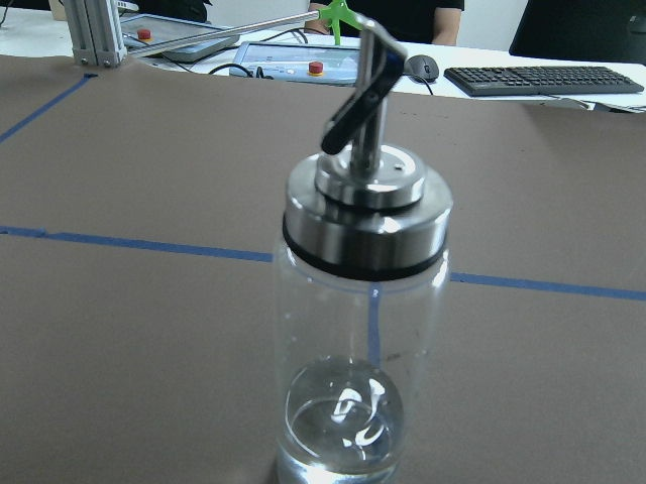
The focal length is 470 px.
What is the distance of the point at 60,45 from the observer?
1067 millimetres

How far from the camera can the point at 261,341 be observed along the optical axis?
0.30 meters

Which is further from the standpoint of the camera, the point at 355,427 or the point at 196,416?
the point at 196,416

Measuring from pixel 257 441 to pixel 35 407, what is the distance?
0.12 metres

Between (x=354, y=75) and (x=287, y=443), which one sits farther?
(x=354, y=75)

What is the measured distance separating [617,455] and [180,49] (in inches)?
41.01

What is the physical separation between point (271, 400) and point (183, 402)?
4.9 cm

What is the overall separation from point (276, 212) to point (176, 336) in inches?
6.16

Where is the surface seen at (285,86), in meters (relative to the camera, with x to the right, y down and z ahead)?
(-0.056, -0.223, 0.674)

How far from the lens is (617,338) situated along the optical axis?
12.82 inches

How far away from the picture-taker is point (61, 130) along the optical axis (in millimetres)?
517

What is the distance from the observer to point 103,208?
0.41m

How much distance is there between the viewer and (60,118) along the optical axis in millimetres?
540

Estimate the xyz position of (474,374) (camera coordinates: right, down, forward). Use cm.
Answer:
(9.5, 8.4, 29.3)

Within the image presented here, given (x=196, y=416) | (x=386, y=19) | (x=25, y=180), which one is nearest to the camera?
(x=196, y=416)

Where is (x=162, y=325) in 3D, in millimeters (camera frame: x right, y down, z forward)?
(-107, 56, 307)

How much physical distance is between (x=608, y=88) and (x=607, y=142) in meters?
0.58

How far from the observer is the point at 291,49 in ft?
3.51

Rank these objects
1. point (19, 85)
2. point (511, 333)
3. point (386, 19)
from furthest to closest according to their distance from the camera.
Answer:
point (386, 19) → point (19, 85) → point (511, 333)

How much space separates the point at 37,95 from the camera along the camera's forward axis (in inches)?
23.08

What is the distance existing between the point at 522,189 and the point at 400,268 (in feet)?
1.31

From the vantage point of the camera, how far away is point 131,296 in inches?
12.81

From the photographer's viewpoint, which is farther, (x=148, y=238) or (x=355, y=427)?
(x=148, y=238)
